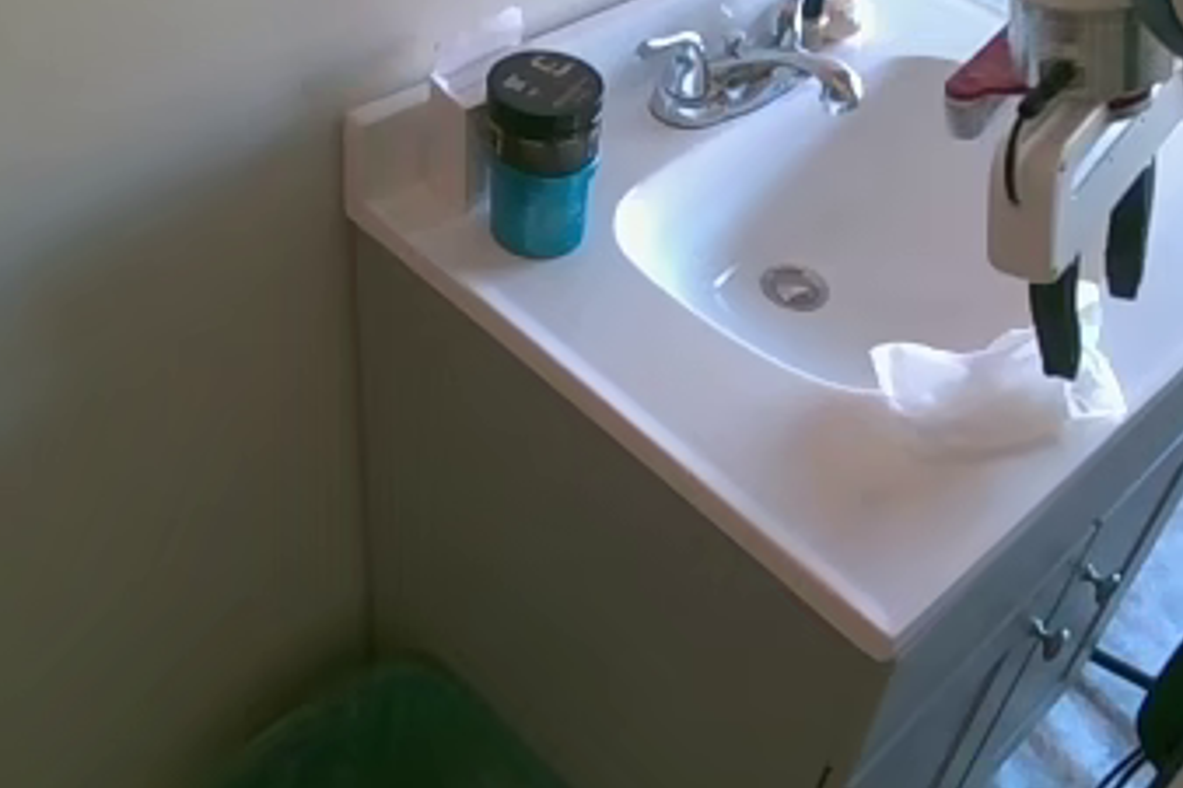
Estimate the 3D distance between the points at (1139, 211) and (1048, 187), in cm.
16.2
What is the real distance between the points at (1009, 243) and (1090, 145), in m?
0.064
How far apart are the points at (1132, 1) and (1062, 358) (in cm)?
21.1
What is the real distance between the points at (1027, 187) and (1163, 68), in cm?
9.3
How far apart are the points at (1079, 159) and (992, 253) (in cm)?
6.3
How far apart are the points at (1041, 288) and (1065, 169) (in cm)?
9.2
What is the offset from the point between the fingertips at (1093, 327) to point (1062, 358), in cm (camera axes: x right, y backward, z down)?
-2.9, 3.9, 1.7
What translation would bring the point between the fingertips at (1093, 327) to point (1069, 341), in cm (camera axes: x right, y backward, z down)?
-2.9, 5.3, 0.7
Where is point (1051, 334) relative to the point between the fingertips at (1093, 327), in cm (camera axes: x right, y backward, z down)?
-3.7, 4.9, 0.3
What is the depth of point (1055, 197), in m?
0.671
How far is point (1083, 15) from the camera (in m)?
0.666
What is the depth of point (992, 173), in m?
0.680
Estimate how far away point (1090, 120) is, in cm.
68.6
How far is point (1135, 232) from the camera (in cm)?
81.1
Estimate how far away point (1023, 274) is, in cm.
69.4
